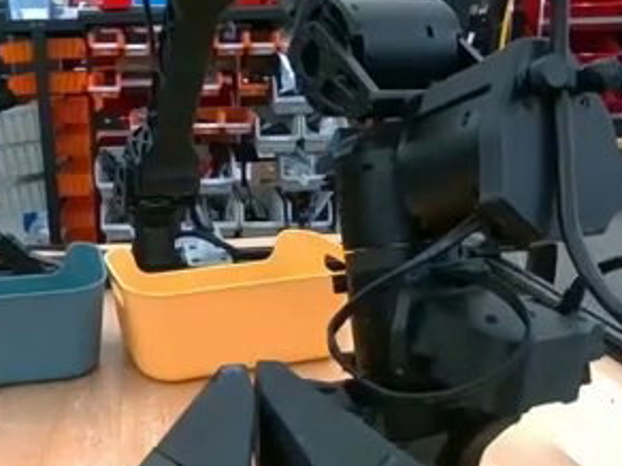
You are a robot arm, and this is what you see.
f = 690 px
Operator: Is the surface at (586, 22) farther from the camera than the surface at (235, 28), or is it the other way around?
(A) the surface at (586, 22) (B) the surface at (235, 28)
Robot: A
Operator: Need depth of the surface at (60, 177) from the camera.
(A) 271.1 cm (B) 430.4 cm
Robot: A
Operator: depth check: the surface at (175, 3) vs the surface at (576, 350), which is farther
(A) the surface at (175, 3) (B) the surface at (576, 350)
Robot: A
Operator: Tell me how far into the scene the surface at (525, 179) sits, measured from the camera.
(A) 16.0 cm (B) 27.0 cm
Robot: B
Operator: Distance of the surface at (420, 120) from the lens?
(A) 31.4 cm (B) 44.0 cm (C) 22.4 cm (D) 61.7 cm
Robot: A
